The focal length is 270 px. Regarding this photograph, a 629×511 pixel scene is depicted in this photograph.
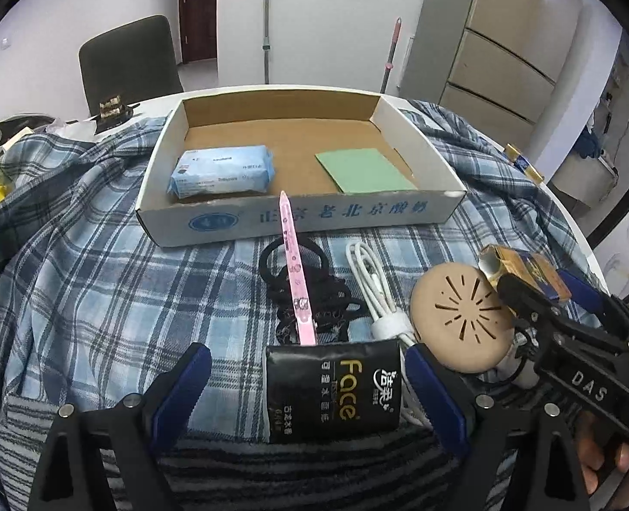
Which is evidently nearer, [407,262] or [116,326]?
[116,326]

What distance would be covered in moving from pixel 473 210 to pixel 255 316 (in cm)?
21.8

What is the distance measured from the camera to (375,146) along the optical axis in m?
0.28

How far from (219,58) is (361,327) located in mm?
1437

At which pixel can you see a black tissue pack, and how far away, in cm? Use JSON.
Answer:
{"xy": [334, 391], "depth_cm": 10.2}

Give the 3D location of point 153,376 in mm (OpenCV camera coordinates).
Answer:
(-91, 67, 118)

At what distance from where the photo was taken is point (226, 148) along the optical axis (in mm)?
201

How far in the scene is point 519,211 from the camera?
0.780 ft

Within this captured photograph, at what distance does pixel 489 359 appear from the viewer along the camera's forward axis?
0.13 m

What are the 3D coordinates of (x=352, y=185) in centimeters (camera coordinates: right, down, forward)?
(3.2, -5.9, 21.7)

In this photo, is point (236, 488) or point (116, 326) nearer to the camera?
point (236, 488)

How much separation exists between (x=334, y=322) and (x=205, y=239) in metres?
0.10

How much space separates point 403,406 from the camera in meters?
0.11

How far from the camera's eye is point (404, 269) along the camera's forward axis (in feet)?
0.61

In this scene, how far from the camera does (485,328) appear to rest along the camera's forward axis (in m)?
0.14

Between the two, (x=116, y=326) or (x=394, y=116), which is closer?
(x=116, y=326)

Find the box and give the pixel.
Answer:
(299, 219)

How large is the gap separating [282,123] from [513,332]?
0.994 ft

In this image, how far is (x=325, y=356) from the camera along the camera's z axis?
10.7 centimetres
